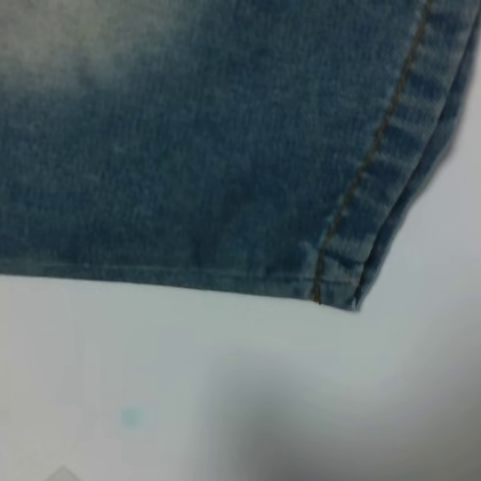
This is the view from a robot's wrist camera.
Q: What translation, sideways and vertical only, points the jaws at the denim, in m? Reply in plain English.
A: 0.006 m to the left and 0.029 m up in the end effector's frame.
Q: The denim: still ahead of the fingertips after they advance 0.3 m in the direction they face? True or false?
A: false
